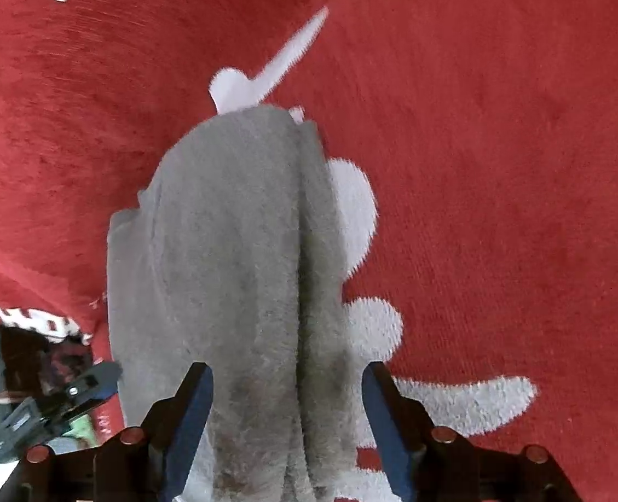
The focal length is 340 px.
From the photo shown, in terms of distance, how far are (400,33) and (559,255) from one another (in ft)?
0.39

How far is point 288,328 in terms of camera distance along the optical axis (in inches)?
5.08

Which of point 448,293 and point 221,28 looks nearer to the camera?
point 448,293

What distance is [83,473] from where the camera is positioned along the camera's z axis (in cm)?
5.8

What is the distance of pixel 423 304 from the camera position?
125 mm

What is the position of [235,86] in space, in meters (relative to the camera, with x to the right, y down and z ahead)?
(-0.051, -0.120, 0.220)

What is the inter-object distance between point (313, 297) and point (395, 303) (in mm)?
35

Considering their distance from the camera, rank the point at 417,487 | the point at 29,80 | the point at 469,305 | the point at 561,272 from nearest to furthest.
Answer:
the point at 417,487
the point at 561,272
the point at 469,305
the point at 29,80

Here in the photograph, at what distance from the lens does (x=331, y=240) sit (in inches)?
5.86

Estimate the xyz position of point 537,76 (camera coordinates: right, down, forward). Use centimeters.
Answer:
(8.5, -6.7, 9.2)

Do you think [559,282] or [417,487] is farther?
[559,282]

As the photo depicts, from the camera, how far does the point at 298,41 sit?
0.18 metres

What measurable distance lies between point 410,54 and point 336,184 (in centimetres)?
7.3

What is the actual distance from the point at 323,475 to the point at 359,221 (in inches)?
4.64

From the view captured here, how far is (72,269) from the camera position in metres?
0.39

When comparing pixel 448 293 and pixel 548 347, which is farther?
pixel 448 293

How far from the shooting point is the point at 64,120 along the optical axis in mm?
190

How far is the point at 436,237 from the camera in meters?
0.12

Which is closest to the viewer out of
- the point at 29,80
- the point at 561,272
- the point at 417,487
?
the point at 417,487

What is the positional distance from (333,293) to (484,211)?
0.07 metres

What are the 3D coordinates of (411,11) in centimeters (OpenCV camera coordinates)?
(5.1, -11.7, 12.8)

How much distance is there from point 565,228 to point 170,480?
13.8 centimetres

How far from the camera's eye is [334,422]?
0.14 meters
